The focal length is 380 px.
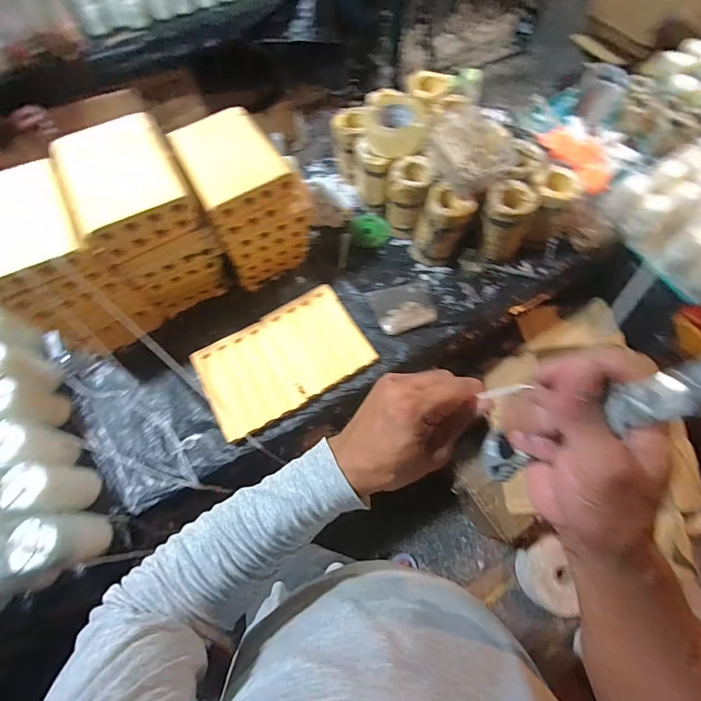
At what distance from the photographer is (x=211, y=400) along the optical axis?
0.726 m

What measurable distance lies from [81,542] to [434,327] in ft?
2.306

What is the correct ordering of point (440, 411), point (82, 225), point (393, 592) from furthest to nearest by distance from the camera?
point (82, 225) > point (393, 592) > point (440, 411)

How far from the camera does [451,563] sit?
125.9cm

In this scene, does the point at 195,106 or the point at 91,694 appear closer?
the point at 91,694

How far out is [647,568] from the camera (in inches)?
9.18

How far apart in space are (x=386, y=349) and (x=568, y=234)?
461 mm

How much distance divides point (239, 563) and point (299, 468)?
0.087 meters

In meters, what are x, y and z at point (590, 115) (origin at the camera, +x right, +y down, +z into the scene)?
(0.635, -0.622, 1.011)

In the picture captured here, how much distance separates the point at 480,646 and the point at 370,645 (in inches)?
3.70

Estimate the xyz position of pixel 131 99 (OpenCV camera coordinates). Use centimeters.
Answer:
(-73.7, -84.3, 128.4)

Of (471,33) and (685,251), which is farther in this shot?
(471,33)

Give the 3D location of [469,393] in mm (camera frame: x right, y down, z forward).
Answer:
(92, 33, 293)

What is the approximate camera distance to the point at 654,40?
1528 mm

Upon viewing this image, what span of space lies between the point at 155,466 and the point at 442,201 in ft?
2.454

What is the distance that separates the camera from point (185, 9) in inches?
53.20

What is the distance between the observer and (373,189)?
833 millimetres

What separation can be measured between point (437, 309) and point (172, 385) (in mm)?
562

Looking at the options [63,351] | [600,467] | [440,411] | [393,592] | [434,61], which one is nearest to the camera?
[600,467]

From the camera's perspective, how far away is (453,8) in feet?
6.329

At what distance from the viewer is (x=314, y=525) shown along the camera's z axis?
313 mm

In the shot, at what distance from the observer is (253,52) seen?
1.573m

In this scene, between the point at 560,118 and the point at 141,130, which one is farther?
the point at 560,118
